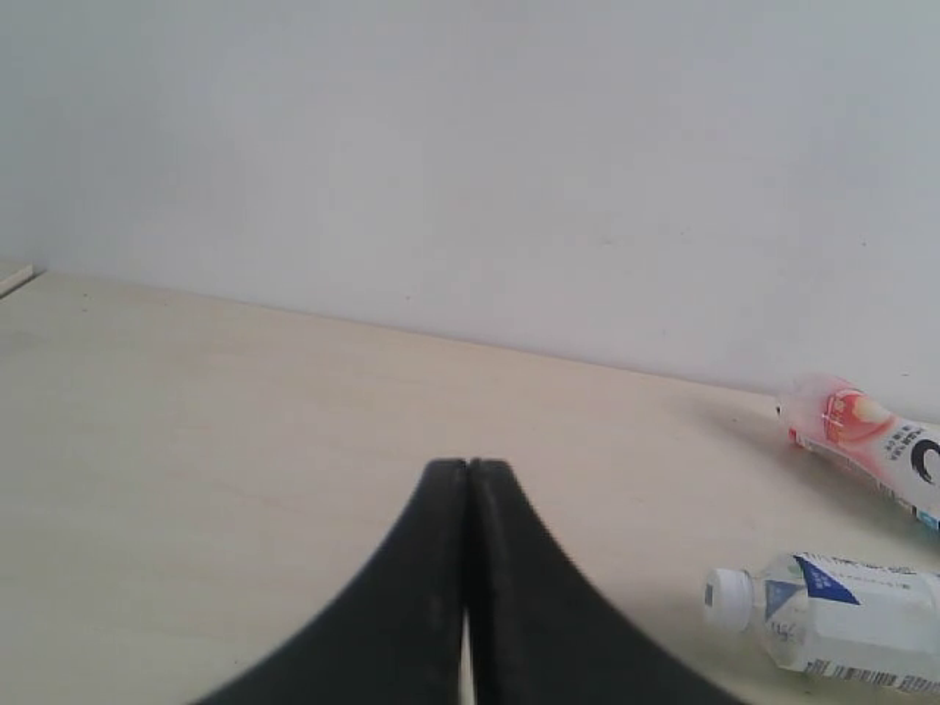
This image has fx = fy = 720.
(1) How far does the hand need to go straight ahead to be even with the bottle at pixel [837, 617]? Tell me briefly.
Solution: About 0.192 m along the axis.
(2) Report the horizontal and vertical correction that brings the gripper in line with the bottle at pixel [837, 617]. Tell me briefly.
Solution: The offset is 0.185 m to the right and 0.198 m down.
